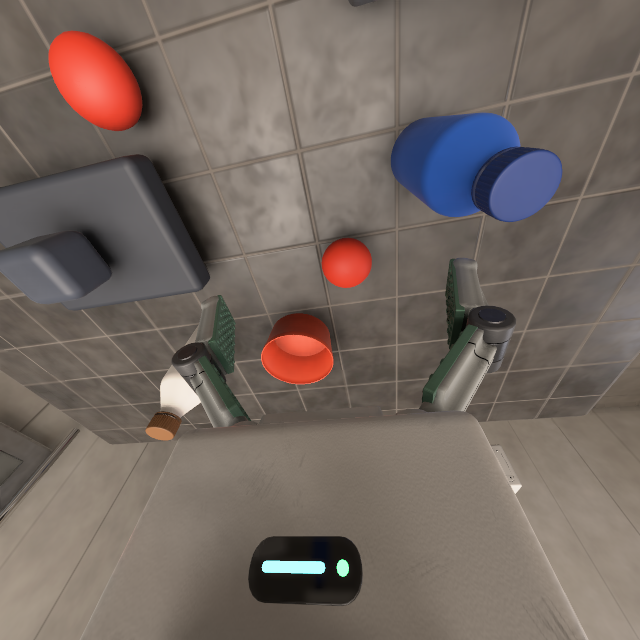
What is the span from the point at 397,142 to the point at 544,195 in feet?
0.495

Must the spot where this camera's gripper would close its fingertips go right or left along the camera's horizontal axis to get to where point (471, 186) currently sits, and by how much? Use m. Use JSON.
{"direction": "right", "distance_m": 0.070}

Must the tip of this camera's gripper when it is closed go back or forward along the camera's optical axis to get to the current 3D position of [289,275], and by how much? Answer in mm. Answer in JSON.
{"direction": "forward", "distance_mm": 156}

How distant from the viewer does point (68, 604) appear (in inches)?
41.23

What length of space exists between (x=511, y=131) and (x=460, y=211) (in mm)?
41

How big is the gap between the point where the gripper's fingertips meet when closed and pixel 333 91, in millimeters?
181

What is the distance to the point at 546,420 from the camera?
6.019ft

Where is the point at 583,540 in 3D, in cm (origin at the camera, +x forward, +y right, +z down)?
(133.7, 143.2, 119.8)

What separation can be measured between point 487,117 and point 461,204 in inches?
1.67

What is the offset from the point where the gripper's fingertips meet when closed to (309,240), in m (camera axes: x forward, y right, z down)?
(0.127, -0.019, -0.075)

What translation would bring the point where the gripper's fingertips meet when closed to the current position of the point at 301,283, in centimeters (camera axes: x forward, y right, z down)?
(16.3, -3.1, -3.1)

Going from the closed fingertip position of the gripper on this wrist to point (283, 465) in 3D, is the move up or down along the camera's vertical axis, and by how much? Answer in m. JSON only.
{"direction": "down", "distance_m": 0.049}

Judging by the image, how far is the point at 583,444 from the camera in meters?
1.675

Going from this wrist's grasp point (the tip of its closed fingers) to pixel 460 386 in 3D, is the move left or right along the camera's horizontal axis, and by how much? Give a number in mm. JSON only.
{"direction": "right", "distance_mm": 40}

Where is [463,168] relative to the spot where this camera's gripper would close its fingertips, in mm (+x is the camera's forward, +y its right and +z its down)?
(-30, 67, -62)

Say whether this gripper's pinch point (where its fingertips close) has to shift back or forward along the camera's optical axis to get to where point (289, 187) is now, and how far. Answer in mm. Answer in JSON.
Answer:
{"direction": "forward", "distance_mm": 94}

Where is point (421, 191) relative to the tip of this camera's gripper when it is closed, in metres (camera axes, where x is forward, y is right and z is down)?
(0.001, 0.058, -0.066)

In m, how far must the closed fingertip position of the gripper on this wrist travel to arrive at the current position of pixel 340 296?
0.175

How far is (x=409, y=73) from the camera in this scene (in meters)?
0.197

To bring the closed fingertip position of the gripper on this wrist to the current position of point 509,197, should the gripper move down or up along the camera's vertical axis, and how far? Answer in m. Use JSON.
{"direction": "up", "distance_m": 0.037}
